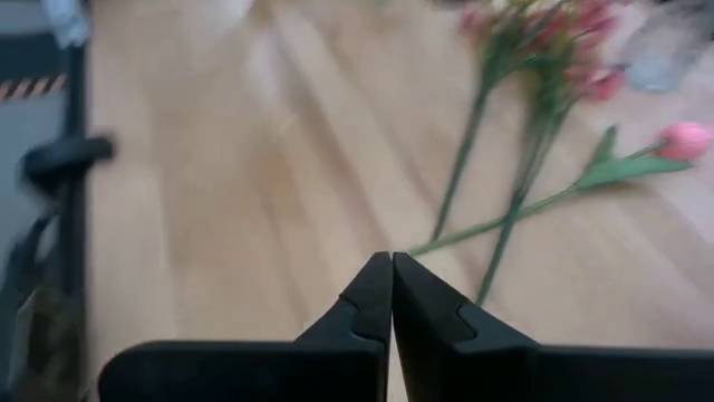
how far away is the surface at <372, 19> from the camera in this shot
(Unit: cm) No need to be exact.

About 41 centimetres from the camera.

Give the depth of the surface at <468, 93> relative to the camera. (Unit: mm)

Maybe 351 millimetres.

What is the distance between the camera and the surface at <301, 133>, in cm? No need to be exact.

Approximately 30 centimetres.

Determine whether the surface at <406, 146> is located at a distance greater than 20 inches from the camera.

No.

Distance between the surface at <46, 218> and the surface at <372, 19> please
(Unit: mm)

Just about 360 millimetres.

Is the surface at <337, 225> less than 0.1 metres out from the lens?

No.

